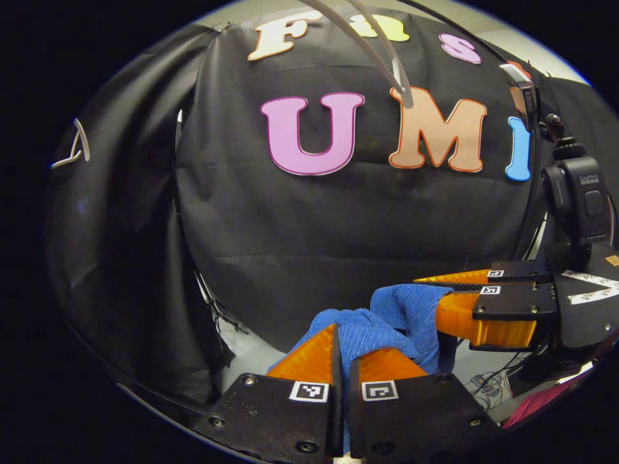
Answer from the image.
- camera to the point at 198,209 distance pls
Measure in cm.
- About 61.4cm.
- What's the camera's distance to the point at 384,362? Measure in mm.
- About 81mm.
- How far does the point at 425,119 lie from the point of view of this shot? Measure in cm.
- About 38.2cm.
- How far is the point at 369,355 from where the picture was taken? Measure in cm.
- About 9.2cm.
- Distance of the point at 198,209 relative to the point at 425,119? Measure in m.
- About 0.727m.
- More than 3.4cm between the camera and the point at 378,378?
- Yes.
